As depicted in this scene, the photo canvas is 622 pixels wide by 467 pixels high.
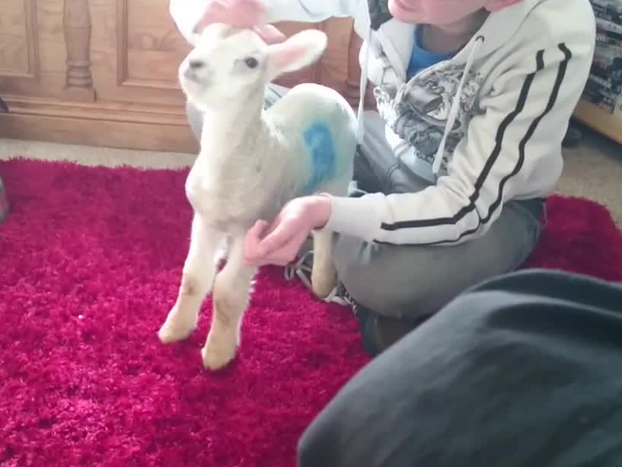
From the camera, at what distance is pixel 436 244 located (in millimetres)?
1109

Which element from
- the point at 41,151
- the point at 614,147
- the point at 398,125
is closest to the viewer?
the point at 398,125

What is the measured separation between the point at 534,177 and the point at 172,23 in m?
0.87

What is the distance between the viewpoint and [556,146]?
3.69ft

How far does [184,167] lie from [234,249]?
0.67 metres

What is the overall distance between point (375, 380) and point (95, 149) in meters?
1.45

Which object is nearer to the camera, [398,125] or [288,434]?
[288,434]

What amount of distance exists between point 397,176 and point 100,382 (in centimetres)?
58

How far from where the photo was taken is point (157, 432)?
1.03 metres

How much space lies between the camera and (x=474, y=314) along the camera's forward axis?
442 mm

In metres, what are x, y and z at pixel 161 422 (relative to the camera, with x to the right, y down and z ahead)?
(-0.20, 0.26, 1.05)

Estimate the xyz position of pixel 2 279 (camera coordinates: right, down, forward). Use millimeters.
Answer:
(-513, 77, 1273)

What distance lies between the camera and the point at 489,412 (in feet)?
1.30

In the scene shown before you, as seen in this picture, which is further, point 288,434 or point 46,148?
point 46,148

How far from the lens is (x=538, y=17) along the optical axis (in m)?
1.04

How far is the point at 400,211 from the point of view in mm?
1058

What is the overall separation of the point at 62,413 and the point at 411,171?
653mm

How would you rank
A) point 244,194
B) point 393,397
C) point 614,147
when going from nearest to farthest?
point 393,397, point 244,194, point 614,147

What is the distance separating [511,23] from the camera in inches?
40.9

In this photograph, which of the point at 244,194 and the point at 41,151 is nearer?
the point at 244,194

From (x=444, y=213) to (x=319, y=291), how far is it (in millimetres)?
333

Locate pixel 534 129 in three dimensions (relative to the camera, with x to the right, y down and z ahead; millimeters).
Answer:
(295, -138, 1047)

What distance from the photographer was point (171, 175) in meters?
1.65
